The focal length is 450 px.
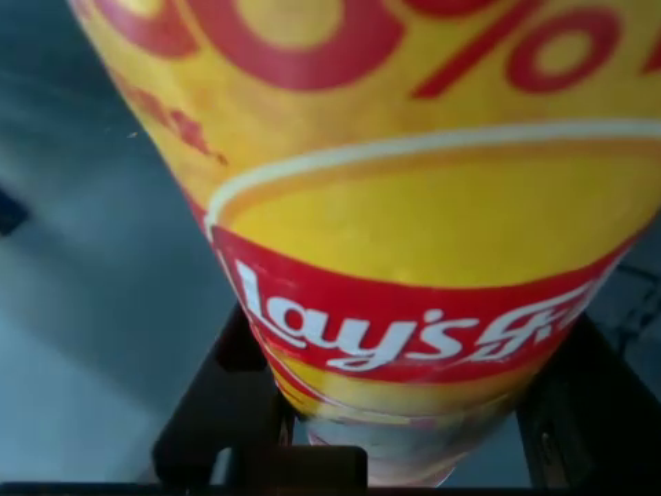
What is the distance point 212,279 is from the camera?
35.9 cm

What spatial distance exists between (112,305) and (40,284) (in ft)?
0.251

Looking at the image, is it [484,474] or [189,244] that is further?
[189,244]

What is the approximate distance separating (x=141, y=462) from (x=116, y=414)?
1.62 inches

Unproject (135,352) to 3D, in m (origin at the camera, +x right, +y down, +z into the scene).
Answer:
(-0.139, 0.075, 0.334)

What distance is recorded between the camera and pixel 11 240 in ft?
1.396

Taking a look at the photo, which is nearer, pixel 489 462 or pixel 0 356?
pixel 489 462

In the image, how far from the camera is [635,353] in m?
0.273

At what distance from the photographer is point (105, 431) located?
0.989 ft

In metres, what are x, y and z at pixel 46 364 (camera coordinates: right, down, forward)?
(-0.207, 0.085, 0.343)

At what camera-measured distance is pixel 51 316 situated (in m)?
0.370

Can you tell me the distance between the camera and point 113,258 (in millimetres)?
392

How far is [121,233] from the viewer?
403mm

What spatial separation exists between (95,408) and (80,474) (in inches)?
1.62

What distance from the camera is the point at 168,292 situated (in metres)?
0.362

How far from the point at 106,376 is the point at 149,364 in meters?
0.031

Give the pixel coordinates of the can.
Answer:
(450, 205)
